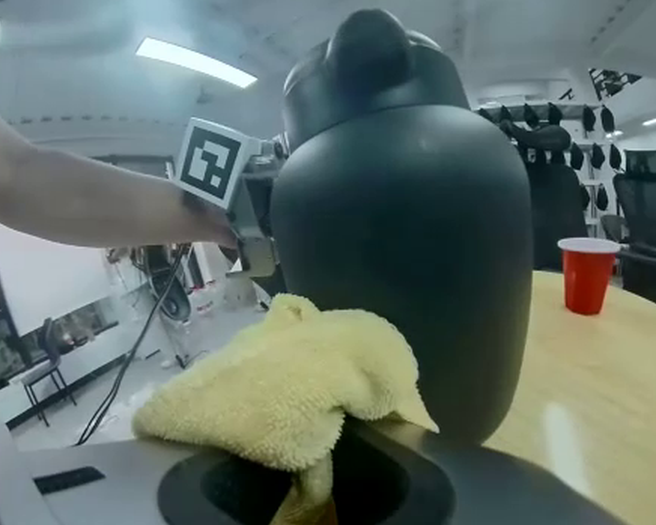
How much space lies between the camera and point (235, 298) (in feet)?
10.55

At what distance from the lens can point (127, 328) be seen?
7.020 ft

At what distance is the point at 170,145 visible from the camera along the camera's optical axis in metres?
2.90

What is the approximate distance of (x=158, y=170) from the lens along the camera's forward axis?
2.88 metres

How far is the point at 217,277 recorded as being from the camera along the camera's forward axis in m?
3.24

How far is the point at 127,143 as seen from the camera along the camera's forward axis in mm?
2308

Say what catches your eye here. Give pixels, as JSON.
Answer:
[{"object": "black kettle", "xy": [405, 235]}, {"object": "red cup", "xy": [584, 276]}, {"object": "yellow cloth", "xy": [283, 384]}]

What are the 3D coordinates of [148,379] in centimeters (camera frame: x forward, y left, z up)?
(162.5, 171.4, -107.3)

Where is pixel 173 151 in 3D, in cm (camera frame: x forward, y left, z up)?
(300.2, 234.7, 180.2)

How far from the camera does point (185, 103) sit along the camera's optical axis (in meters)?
2.38

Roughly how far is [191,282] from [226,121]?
2569 millimetres

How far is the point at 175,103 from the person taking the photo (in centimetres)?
228.1
